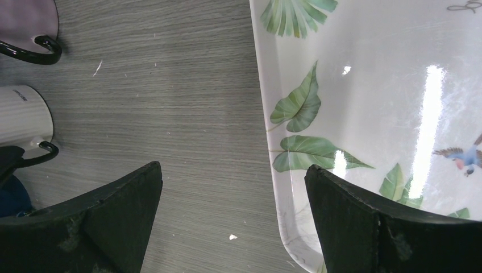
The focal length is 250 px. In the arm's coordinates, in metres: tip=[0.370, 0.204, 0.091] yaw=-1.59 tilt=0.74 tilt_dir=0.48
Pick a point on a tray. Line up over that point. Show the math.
Tray: pixel (370, 114)
Going straight down, the gripper lands at: (269, 141)
Gap right in the picture ≈ 0.076 m
Gap up in the picture ≈ 0.028 m
Picture right, in the arm's axes = (cos(yaw), sin(yaw)) = (cos(-1.59), sin(-1.59)) = (-0.019, -1.000)
Picture up, in the arm's axes = (-sin(yaw), cos(yaw)) = (1.000, -0.019)
Move = gap right × picture right + gap up × picture up = 0.076 × (-0.019, -1.000) + 0.028 × (1.000, -0.019) = (0.027, -0.077) m
Target = tip + move = (0.370, 0.204) + (0.027, -0.077) = (0.397, 0.127) m
Length of the move = √(0.027² + (-0.077)²) = 0.082 m
Already lined up (within 0.02 m)? 0.082 ≥ 0.02, so no
